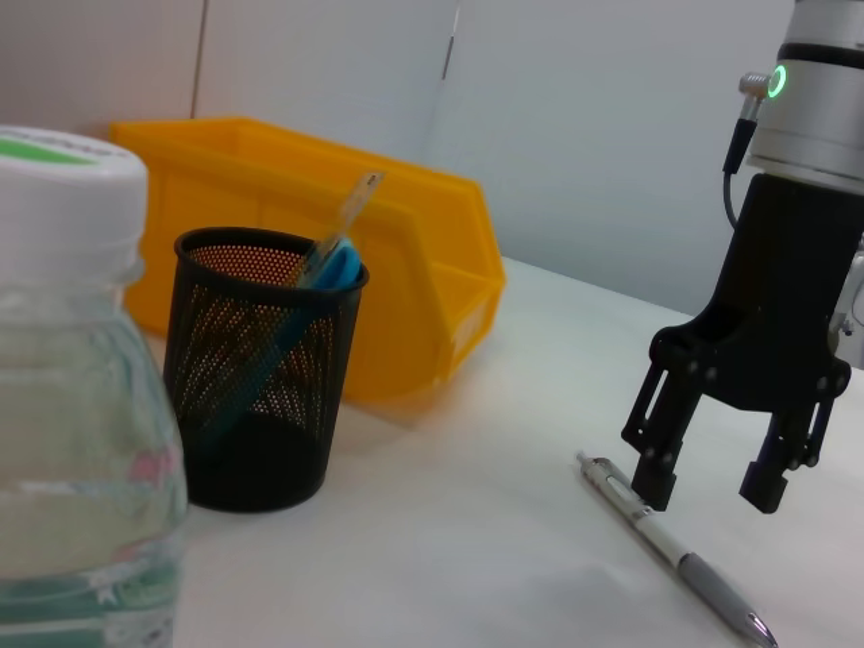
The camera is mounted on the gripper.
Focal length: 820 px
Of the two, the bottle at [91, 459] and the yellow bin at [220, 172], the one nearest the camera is the bottle.
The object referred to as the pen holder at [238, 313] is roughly 130 mm long.
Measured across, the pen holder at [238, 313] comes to 75 mm.
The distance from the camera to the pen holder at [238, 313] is 321 mm.
